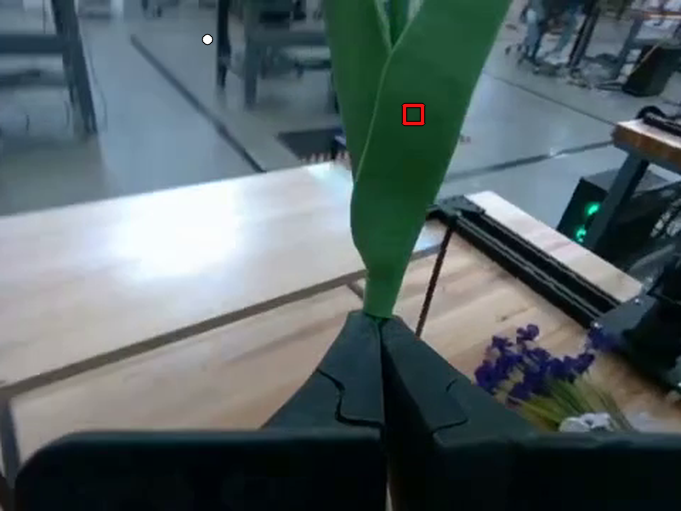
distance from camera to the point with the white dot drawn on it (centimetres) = 488
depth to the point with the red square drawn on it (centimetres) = 10
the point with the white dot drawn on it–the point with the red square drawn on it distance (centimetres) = 549
